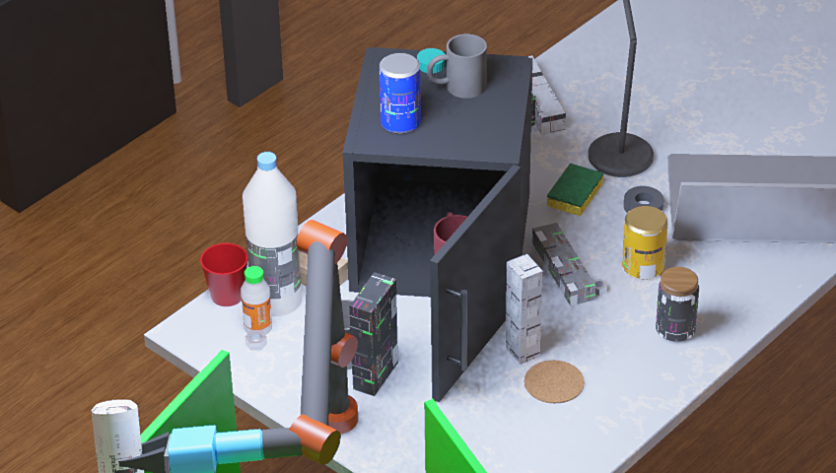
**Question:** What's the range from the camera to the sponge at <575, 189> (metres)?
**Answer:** 4.2 meters

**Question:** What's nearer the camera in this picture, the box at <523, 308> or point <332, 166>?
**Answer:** the box at <523, 308>

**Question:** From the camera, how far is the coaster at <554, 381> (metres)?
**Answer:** 3.8 meters

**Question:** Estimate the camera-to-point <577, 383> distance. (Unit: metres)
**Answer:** 3.8 meters

